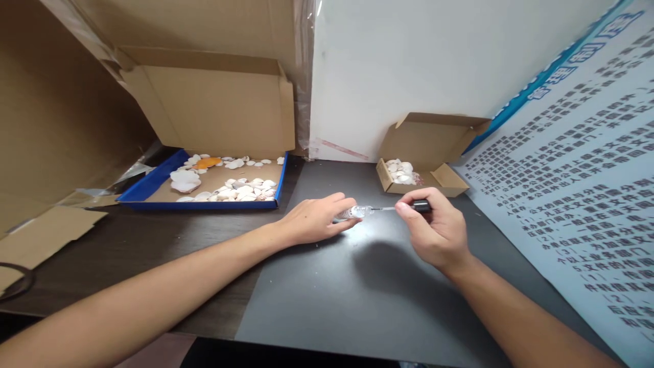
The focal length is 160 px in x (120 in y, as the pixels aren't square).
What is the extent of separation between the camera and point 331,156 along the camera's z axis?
451 mm

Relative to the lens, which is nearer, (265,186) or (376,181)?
(265,186)

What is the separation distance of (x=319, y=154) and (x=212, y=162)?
0.900ft

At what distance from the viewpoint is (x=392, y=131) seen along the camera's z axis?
372 mm

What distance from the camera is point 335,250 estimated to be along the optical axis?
0.26m

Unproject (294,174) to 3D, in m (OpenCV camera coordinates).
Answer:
(-0.071, -0.025, 0.405)

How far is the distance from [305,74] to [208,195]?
35.5 cm

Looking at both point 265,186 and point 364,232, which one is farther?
point 265,186

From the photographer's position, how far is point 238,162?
1.355 ft

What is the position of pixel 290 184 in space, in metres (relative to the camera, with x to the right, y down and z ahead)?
(-0.076, 0.006, 0.377)

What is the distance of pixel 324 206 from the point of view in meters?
0.24

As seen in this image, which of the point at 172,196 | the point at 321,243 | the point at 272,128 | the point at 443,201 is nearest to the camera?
the point at 443,201

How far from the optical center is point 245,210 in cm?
31.0

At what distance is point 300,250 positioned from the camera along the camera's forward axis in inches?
10.04

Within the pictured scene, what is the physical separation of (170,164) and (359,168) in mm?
473

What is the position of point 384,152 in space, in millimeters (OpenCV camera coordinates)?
(164, -104, 424)

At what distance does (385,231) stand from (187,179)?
433 millimetres

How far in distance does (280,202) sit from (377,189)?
0.732 ft

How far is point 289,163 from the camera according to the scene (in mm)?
447

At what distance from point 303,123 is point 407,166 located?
265 mm

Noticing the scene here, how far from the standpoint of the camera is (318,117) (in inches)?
14.38

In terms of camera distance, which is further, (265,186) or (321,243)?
(265,186)

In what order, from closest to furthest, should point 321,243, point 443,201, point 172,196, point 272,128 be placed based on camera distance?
1. point 443,201
2. point 321,243
3. point 172,196
4. point 272,128
